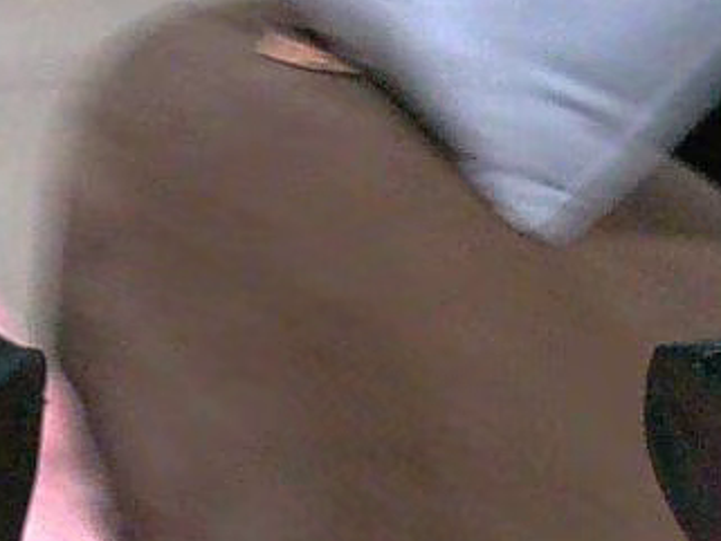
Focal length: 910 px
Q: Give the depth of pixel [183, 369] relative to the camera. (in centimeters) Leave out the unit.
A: 39.9
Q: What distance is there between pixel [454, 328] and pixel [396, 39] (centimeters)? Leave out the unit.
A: 19.9
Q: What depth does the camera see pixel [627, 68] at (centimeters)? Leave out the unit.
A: 50.8
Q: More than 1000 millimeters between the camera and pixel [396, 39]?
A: no
